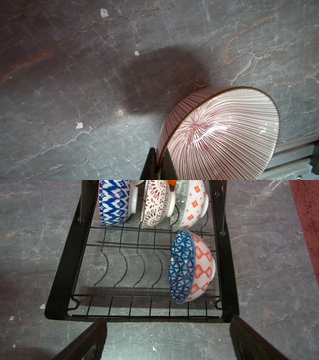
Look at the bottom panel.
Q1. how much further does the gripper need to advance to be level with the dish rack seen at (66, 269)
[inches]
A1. 4.4 inches

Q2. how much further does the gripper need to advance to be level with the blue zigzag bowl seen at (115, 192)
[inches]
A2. 6.4 inches

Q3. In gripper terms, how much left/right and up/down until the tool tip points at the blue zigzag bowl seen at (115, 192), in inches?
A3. 3.2 inches to the left / 2.9 inches up

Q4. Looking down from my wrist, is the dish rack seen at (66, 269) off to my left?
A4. yes

